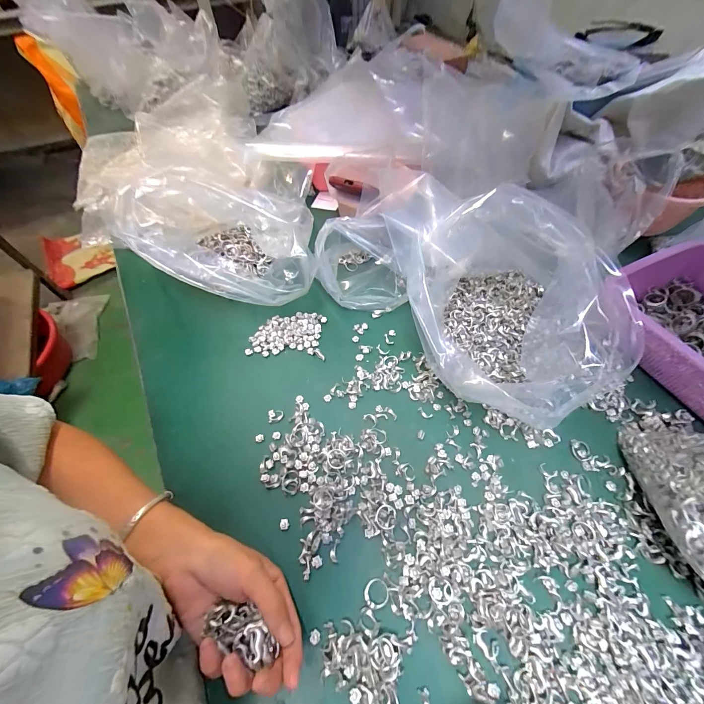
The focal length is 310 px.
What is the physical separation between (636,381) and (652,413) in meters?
0.05

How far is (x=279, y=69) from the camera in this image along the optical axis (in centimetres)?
80.4

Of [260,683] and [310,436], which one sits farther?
[310,436]

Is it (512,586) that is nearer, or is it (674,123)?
(512,586)

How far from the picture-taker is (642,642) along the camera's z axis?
0.26 metres

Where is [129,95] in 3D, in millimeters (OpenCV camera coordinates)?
(-619, -713, 869)

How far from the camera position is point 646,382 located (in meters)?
0.41

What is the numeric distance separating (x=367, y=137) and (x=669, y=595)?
2.590ft

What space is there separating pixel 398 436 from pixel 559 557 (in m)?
0.19

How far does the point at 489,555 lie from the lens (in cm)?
30.2

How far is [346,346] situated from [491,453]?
8.89 inches

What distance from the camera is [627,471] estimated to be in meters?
0.34

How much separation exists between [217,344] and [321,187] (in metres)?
0.40

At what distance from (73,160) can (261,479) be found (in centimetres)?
256.8

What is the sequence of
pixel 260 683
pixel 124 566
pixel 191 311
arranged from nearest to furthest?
pixel 124 566 < pixel 260 683 < pixel 191 311

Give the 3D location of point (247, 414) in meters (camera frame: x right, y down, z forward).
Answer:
(-0.131, 0.078, 0.392)

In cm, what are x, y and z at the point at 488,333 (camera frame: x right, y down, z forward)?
(16.7, -2.2, 38.2)

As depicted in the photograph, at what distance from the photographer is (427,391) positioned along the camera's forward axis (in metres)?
0.40

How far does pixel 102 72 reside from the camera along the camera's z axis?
0.85m

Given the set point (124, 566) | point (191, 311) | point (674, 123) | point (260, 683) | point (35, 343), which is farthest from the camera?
point (35, 343)

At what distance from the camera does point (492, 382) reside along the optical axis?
38.1cm

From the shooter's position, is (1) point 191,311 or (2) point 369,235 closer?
(2) point 369,235

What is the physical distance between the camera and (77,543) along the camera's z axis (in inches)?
6.81
